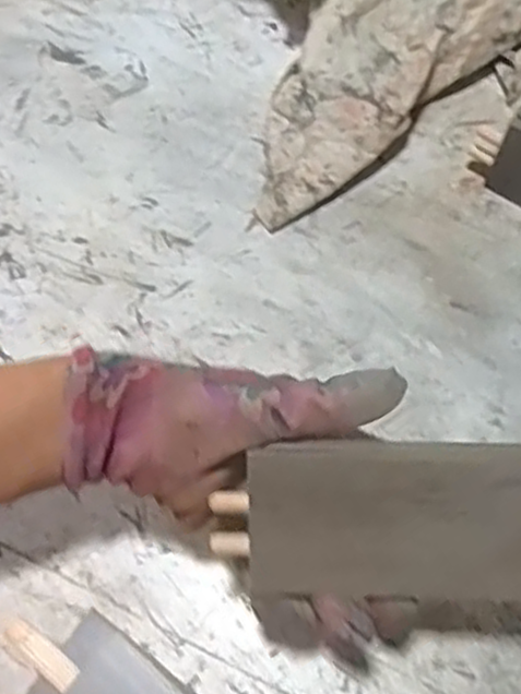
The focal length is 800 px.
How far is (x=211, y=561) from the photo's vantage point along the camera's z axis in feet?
1.420

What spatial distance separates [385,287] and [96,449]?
0.726ft

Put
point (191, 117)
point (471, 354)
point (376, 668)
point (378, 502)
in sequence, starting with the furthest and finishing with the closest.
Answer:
1. point (191, 117)
2. point (471, 354)
3. point (376, 668)
4. point (378, 502)

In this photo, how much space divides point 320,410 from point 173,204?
0.769 ft

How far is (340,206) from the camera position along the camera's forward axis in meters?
0.514

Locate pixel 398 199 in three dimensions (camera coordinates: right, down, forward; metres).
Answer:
(0.089, -0.097, 0.516)

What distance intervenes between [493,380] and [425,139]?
0.172 m

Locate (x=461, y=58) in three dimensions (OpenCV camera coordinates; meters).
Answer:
(0.132, -0.190, 0.516)

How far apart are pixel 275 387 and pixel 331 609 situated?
0.326 ft

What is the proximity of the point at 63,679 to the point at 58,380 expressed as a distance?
14.5 centimetres

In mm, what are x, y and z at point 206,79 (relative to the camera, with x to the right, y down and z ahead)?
(-38, -190, 556)

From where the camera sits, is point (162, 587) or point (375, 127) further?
point (375, 127)

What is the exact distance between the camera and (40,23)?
1.915 feet

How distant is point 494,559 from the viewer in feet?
1.127

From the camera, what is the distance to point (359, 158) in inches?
19.56

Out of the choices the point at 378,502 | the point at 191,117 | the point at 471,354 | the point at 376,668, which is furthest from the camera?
the point at 191,117

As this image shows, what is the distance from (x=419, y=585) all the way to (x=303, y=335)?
0.570 feet

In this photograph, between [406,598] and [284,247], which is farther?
[284,247]

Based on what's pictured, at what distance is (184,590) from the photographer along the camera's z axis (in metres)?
0.426

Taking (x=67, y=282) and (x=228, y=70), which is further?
(x=228, y=70)

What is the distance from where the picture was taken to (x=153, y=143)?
21.03 inches

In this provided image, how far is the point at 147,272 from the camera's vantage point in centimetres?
49.8

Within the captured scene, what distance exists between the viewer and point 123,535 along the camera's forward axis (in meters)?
0.436
